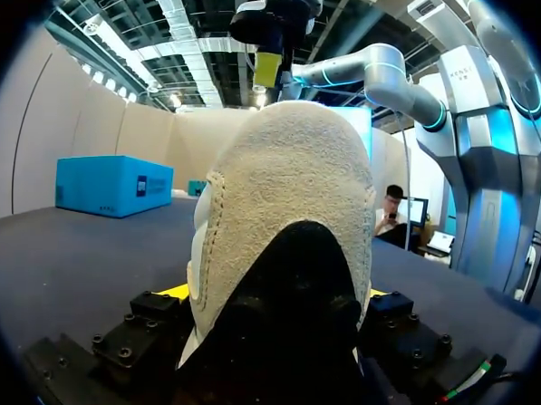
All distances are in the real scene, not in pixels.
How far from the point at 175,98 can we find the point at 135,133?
138.44 inches

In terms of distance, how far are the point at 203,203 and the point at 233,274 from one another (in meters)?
0.032

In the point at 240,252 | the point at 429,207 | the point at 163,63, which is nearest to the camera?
the point at 240,252

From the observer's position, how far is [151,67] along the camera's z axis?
3411 mm

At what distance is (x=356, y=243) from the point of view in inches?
2.80

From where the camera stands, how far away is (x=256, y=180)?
7.3 centimetres

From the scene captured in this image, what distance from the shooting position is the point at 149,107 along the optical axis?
2073 millimetres

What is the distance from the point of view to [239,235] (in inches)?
2.72

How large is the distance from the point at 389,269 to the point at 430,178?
10.034 ft

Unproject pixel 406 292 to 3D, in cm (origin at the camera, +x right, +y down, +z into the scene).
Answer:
(15.5, 10.0, 16.0)

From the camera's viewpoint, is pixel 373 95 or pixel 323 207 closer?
pixel 323 207

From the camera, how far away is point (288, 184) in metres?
0.073

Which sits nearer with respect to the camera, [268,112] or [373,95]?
[268,112]

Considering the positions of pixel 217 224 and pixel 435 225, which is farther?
pixel 435 225

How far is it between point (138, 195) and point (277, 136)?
1.587 ft

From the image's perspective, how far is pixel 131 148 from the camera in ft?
6.577

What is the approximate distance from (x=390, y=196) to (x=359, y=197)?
2.035 meters

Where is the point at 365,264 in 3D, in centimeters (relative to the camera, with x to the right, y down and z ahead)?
(4.1, 2.6, 7.2)

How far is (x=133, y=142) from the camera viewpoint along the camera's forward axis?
200.8 cm

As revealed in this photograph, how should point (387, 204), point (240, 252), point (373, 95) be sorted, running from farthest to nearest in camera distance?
point (387, 204), point (373, 95), point (240, 252)

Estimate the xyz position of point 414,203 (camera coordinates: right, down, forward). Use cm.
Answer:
(184.2, -1.1, 195.2)

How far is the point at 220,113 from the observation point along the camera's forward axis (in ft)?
7.830
